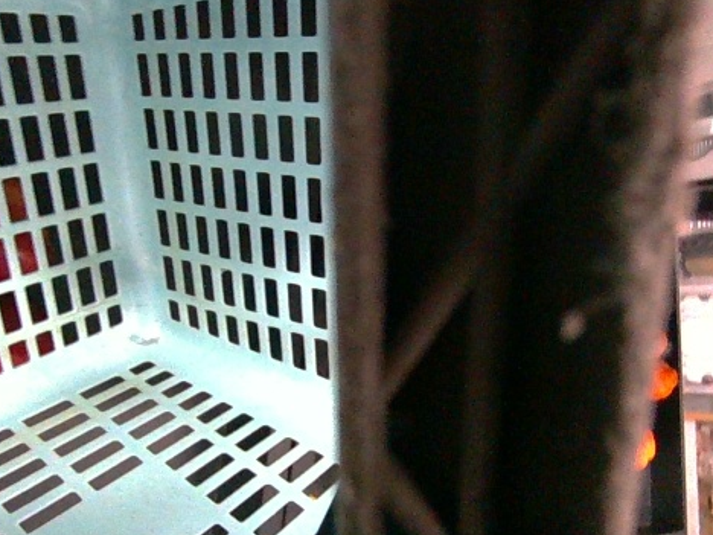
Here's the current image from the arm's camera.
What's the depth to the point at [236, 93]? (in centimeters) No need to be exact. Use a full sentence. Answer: Measured from the camera, the point at [236, 93] is 28 centimeters away.
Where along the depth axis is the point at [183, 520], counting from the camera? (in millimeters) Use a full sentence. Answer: Along the camera's viewing axis, the point at [183, 520] is 257 millimeters out.
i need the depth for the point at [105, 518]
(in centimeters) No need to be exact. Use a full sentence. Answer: The estimated depth of the point at [105, 518] from the camera is 26 centimeters.
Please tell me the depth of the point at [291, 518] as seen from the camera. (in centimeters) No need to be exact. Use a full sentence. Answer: The point at [291, 518] lies at roughly 26 centimeters from the camera.
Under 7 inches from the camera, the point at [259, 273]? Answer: no
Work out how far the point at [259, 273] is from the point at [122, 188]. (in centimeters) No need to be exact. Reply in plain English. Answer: Straight-line distance, the point at [259, 273] to the point at [122, 188]: 10 centimeters.
